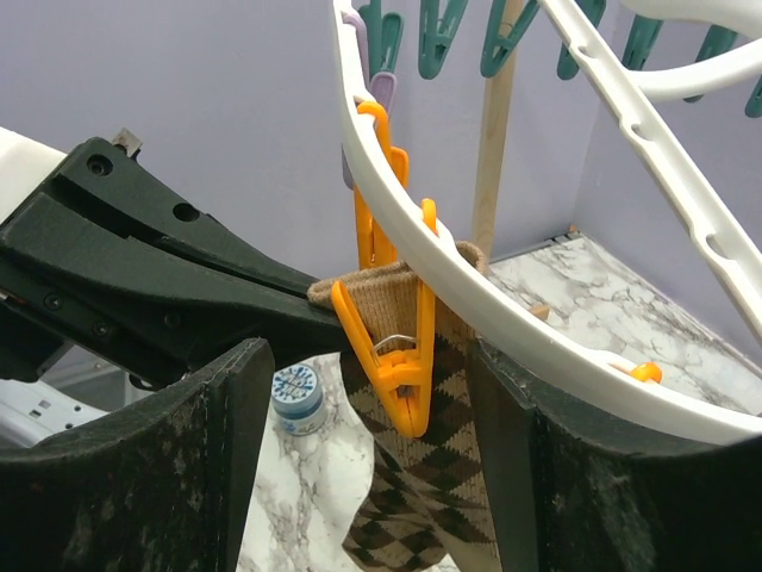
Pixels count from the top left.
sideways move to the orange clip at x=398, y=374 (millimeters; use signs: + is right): 10
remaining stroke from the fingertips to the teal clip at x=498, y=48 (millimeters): 266
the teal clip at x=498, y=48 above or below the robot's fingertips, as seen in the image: above
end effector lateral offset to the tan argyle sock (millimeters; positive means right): 17
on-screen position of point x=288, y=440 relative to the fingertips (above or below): below
